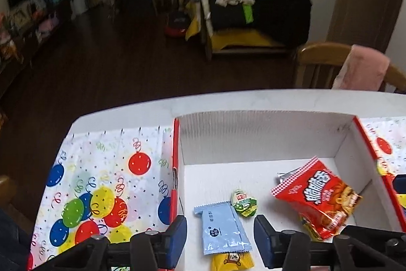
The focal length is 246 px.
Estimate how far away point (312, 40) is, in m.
1.96
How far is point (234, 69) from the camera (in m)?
1.87
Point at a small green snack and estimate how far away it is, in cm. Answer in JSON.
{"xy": [244, 203], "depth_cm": 34.9}
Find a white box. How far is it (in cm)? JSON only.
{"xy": [265, 140], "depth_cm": 37.9}
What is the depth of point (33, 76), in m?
1.98
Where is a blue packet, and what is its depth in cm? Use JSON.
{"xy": [221, 227], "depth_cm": 31.4}
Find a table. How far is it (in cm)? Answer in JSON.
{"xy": [118, 114], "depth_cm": 48.8}
